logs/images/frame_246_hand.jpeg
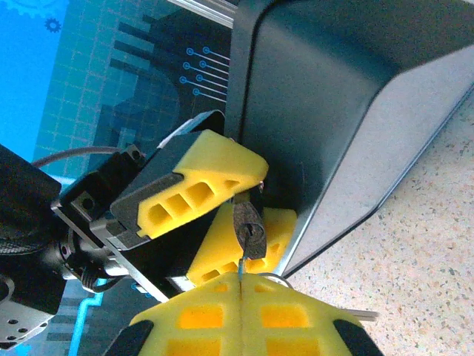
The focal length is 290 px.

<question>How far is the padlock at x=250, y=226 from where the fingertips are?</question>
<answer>approx 1.4 inches</answer>
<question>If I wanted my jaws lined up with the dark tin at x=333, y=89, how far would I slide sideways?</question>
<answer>I'd say 1.3 inches to the right.</answer>
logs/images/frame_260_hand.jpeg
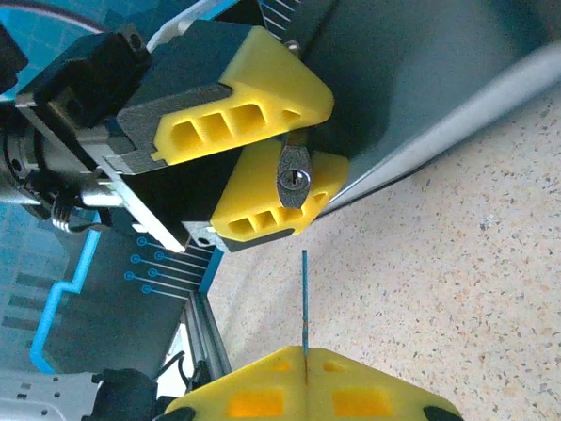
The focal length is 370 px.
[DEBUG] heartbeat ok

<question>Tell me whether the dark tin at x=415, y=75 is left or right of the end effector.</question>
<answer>I'd say right.</answer>
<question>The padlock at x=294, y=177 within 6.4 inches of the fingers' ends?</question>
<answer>yes</answer>
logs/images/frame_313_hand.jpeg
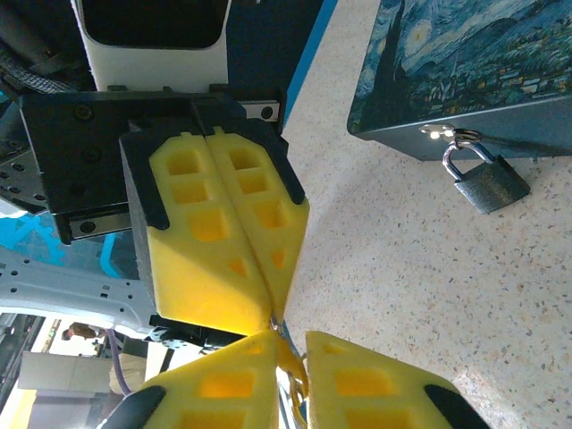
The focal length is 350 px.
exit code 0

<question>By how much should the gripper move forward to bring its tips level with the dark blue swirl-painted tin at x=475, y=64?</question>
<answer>4.8 inches from the fingertips.</answer>
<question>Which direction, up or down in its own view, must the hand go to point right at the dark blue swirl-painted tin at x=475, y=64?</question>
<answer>The answer is up.</answer>
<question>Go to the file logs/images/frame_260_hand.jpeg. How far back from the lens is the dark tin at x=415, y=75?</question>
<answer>Its depth is about 4.9 inches.</answer>
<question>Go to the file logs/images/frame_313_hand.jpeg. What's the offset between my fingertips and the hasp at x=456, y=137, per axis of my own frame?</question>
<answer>Move 3.9 inches to the right, 0.9 inches up and 5.5 inches forward.</answer>
